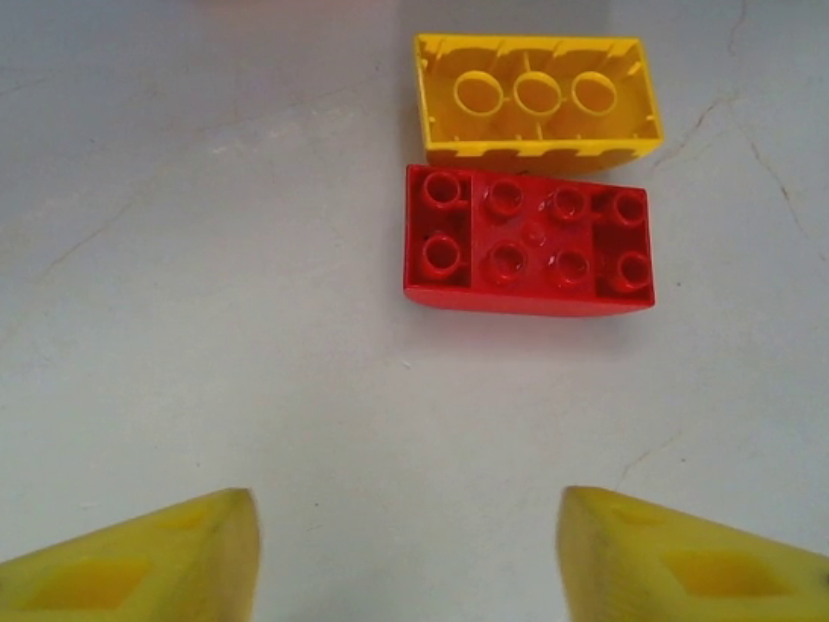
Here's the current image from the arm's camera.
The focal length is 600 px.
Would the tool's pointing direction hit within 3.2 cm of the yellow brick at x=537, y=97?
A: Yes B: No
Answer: B
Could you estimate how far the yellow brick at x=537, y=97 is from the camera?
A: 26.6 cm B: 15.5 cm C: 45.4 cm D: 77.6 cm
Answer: B
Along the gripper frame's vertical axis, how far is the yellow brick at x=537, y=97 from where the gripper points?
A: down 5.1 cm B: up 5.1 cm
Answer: B
